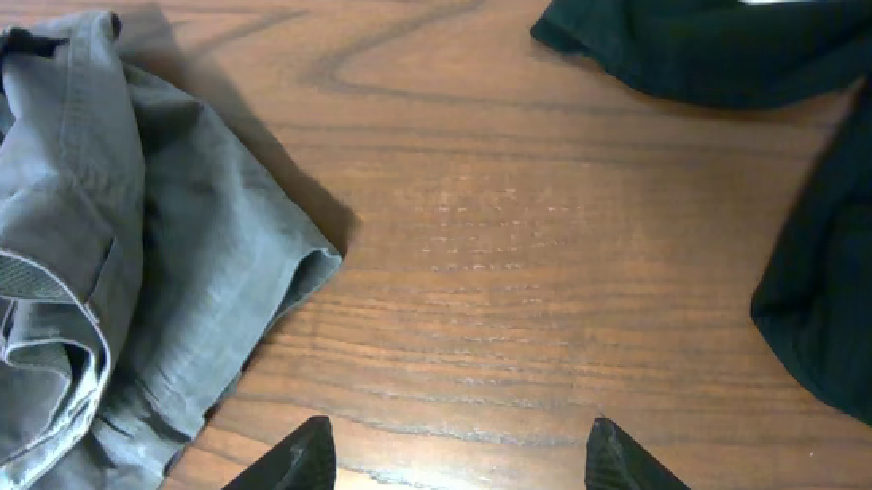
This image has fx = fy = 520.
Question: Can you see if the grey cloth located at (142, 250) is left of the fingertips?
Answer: yep

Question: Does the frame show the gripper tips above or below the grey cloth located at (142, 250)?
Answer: below

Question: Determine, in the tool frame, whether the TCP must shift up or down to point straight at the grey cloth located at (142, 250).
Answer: down

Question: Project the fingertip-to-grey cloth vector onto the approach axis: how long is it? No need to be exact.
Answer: about 0.20 m

